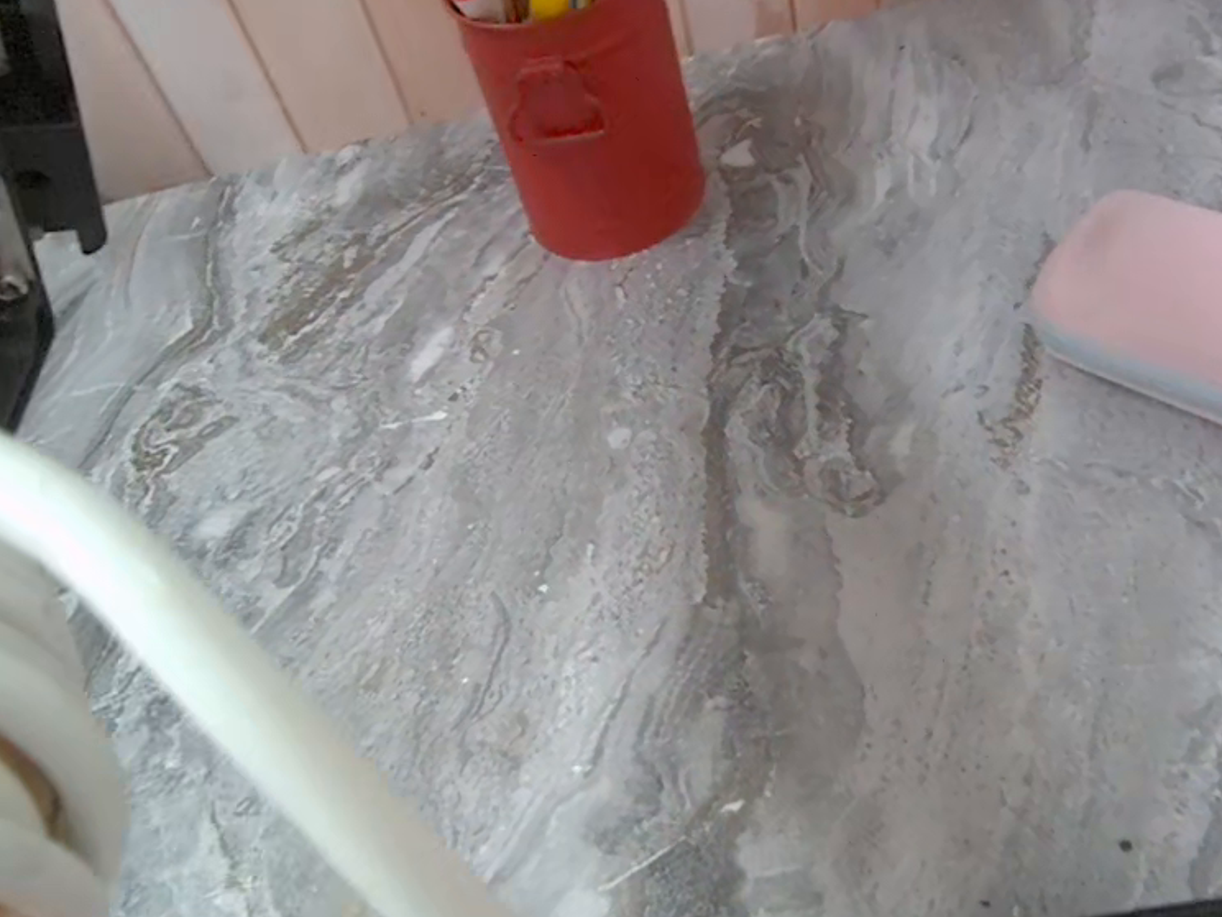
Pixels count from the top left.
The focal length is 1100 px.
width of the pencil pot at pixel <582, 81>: 3.3 inches.
